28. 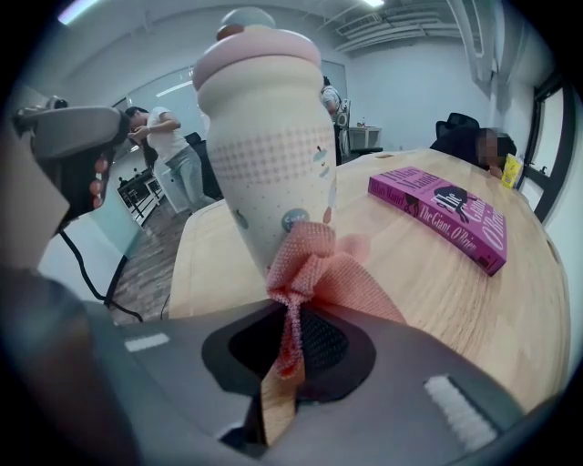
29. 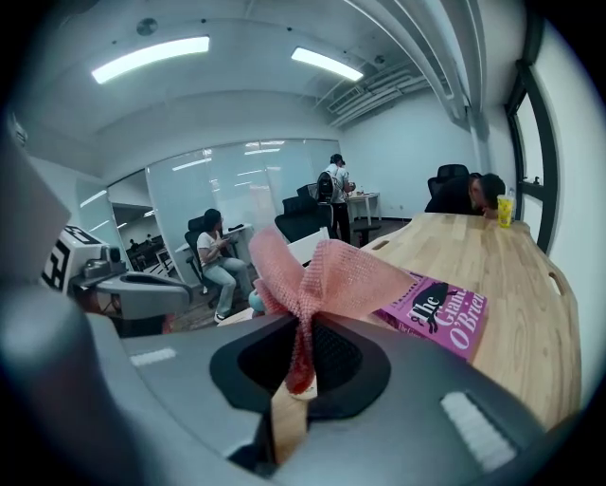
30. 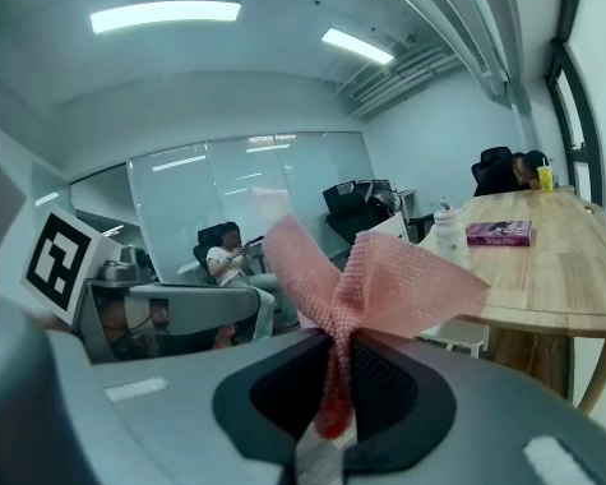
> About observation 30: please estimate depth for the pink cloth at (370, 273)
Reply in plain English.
0.098 m from the camera.
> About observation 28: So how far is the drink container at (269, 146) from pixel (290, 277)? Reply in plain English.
Just about 0.088 m.
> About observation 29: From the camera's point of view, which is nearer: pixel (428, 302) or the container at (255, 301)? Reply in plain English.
The closer one is the container at (255, 301).
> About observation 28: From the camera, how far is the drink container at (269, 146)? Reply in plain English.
Around 0.049 m.
